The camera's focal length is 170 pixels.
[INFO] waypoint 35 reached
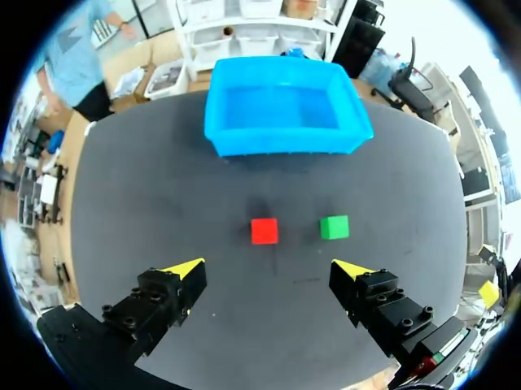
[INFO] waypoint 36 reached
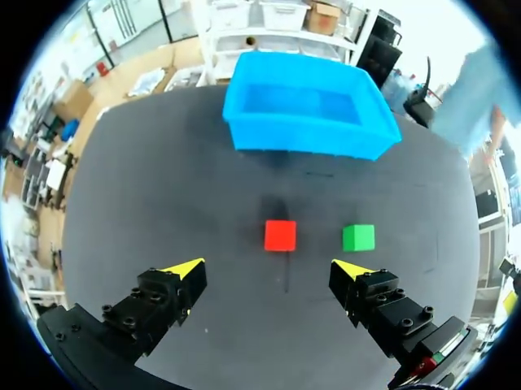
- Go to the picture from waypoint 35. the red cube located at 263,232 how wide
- 0.033 m
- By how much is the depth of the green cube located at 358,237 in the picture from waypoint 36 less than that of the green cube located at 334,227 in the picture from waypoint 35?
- 0.044 m
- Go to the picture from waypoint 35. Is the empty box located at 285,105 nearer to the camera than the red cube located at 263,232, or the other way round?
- The red cube
